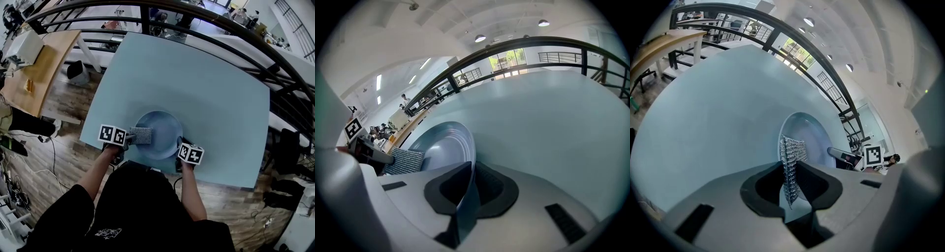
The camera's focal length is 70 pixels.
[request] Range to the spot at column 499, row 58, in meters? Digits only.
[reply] 4.391
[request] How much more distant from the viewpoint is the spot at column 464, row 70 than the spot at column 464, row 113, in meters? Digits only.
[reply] 4.087
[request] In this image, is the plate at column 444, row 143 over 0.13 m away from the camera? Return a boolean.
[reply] True
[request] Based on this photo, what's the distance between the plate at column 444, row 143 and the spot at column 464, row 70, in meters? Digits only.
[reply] 5.705
